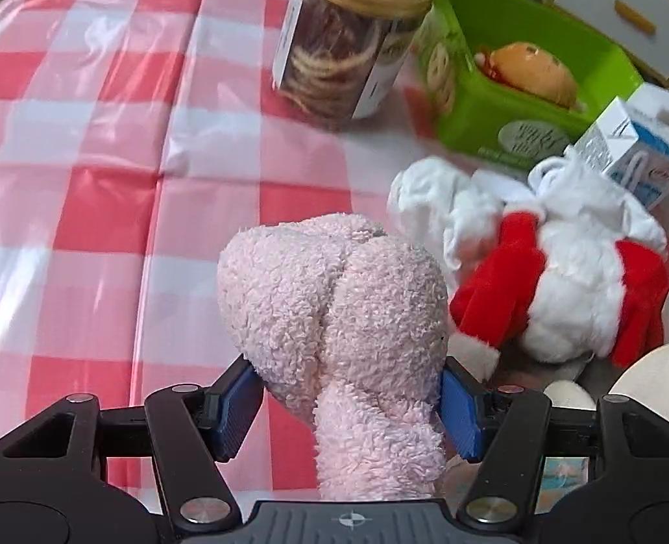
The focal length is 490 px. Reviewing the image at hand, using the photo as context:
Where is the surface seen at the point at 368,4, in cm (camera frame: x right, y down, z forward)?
(1.7, -14.5, 23.4)

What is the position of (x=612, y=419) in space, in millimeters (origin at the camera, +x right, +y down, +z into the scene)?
(55, 30, 82)

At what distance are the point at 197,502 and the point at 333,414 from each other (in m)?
0.06

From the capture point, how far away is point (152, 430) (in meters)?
0.08

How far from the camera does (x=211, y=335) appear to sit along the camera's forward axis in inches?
8.73

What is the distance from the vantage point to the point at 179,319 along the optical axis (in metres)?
0.22

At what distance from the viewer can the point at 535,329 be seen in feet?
0.75

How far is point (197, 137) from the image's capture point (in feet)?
0.92

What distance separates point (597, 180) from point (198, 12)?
32.5 cm

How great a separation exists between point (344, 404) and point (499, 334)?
0.420ft

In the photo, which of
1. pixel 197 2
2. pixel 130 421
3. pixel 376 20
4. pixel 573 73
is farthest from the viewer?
pixel 573 73

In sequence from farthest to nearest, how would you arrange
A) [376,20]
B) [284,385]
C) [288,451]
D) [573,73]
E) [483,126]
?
[573,73] > [483,126] > [376,20] > [288,451] > [284,385]

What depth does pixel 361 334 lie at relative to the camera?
0.392 ft

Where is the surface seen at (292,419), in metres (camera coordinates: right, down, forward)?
(-0.019, 0.066, 0.211)

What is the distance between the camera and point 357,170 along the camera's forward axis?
0.30m

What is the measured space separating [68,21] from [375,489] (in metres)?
0.39

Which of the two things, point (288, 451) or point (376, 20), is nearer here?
point (288, 451)

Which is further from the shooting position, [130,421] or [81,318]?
[81,318]

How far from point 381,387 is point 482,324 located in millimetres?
116

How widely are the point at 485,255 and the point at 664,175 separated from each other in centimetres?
14.3

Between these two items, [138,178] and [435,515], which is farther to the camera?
[138,178]

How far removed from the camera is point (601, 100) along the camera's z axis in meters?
0.46

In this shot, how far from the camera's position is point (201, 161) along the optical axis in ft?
0.89
